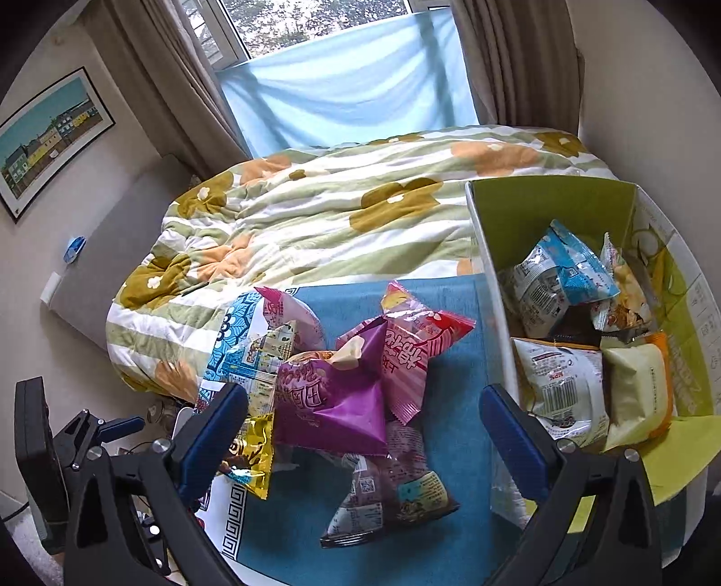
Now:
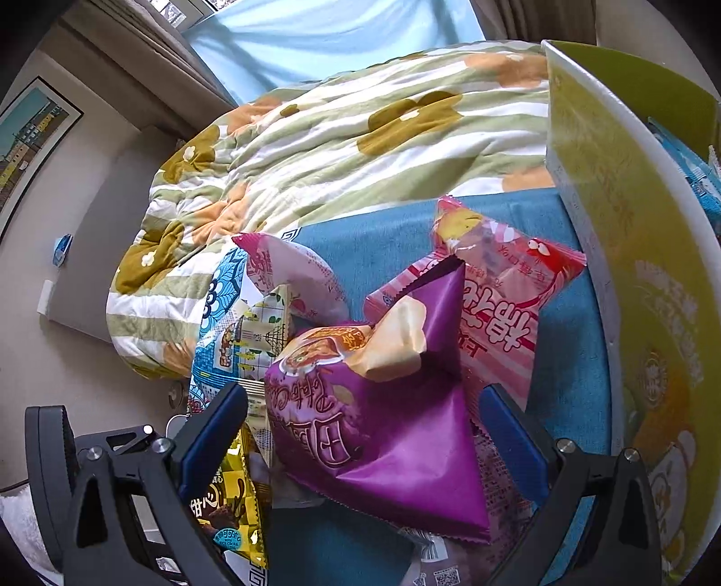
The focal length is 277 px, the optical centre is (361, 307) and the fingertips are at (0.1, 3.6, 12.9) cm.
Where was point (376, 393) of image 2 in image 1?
[336, 375]
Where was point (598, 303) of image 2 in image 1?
[485, 353]
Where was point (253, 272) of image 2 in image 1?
[268, 313]
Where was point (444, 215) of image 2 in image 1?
[388, 294]
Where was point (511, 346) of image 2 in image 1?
[410, 366]
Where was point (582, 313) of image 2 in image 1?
[473, 357]
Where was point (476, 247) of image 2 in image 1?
[398, 313]
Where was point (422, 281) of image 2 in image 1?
[366, 329]
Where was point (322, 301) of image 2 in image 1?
[311, 338]
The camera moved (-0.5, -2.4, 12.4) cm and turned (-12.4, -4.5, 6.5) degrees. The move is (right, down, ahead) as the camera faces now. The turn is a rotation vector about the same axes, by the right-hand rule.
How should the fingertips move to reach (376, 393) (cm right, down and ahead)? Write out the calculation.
In image 1: (336, 375)
Lens distortion: small
Corrected for the turn = (336, 375) rotated by (12.4, 4.5, -6.5) degrees = (363, 315)
Shift in y = 315 − 393 = -78 px
Pixels from centre = 315 − 307 = 8 px
Depth = (focal length × move down − pixels from centre × move ahead) ÷ shift = (277 × (-2.4) − 8 × 12.4) ÷ (-78) = (-664.8 − 99.2) ÷ (-78) = -764 ÷ (-78) = 9.8 cm
Right of the camera ≈ 0.5 cm
Down from the camera ≈ 3.2 cm
From the fingertips = (right, down, depth) − fingertips = (0.5, 3.2, 9.8) − (0.1, 3.6, 12.9) = (0.4, -0.4, -3.1) cm
Would closing now pinch that exact spot? maybe
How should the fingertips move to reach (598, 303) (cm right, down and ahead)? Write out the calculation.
In image 1: (485, 353)
Lens distortion: too large to triangulate
Depth ≈ 13.3 cm
Right of the camera ≈ 15.7 cm
Down from the camera ≈ -0.3 cm
From the fingertips = (right, down, depth) − fingertips = (15.7, -0.3, 13.3) − (0.1, 3.6, 12.9) = (15.6, -3.9, 0.4) cm
Would closing now pinch that exact spot? no
